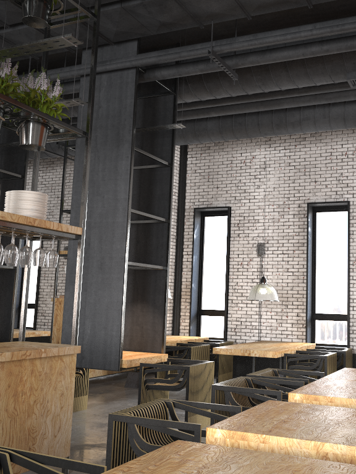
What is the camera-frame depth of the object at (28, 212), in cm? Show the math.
Edges: (4, 212), (46, 212)
Real size across the line of sight: about 35.3 cm
Size in pixels = 46 - 4 = 42 px
Focal length: about 550 px
Distance from the camera = focal length * real size / size in pixels = 550 * 35.3 / 42 = 462.3 cm
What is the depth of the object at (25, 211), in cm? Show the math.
Edges: (4, 211), (46, 211)
Real size across the line of sight: about 35.3 cm
Size in pixels = 46 - 4 = 42 px
Distance from the camera = focal length * real size / size in pixels = 550 * 35.3 / 42 = 462.3 cm
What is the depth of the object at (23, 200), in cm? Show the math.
Edges: (5, 199), (47, 199)
Real size across the line of sight: about 35.3 cm
Size in pixels = 47 - 5 = 42 px
Distance from the camera = focal length * real size / size in pixels = 550 * 35.3 / 42 = 462.3 cm
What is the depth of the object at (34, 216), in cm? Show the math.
Edges: (26, 213), (45, 217)
Real size across the line of sight: about 16.7 cm
Size in pixels = sqrt((45 - 26)^2 + (217 - 213)^2) = 19 px
Distance from the camera = focal length * real size / size in pixels = 550 * 16.7 / 19 = 483.4 cm
